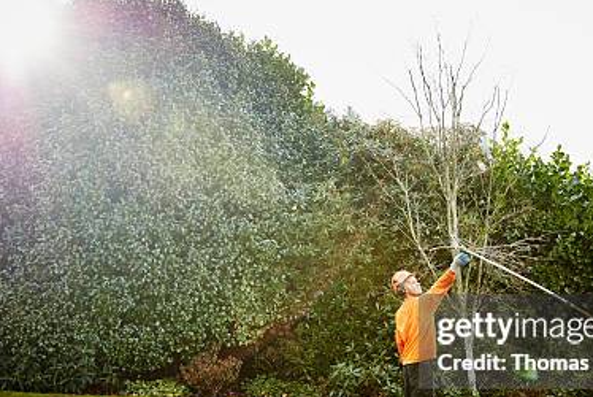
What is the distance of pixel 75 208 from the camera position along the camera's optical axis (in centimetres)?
992

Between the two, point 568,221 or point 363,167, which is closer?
point 568,221

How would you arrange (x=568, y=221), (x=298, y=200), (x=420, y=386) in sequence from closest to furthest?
(x=420, y=386) → (x=568, y=221) → (x=298, y=200)

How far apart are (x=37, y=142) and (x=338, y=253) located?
17.9 feet

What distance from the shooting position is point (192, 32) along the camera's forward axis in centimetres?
1239

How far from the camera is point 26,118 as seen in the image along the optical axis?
35.1 ft

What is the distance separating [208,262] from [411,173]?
14.0ft

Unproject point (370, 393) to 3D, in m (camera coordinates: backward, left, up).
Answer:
(-9.93, -1.22, -3.22)

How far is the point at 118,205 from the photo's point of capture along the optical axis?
9.96 m

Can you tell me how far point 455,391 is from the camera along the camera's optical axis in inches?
361

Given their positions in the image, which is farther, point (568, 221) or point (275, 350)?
point (275, 350)

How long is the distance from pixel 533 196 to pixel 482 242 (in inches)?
47.5

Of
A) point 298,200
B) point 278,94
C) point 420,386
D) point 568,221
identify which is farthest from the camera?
point 278,94

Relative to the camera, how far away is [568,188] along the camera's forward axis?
32.2ft

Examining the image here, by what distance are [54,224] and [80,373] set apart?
2456 millimetres

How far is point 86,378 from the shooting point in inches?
396

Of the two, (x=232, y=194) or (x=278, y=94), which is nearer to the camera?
(x=232, y=194)

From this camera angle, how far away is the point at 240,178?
10.7m

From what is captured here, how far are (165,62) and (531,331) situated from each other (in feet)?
25.9

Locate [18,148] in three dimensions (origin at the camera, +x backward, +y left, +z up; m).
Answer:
(-10.51, 4.61, 0.82)

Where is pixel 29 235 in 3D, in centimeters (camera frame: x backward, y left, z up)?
(-1004, 427, -61)

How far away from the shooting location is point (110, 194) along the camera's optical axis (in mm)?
10339

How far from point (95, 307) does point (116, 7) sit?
5.61 m
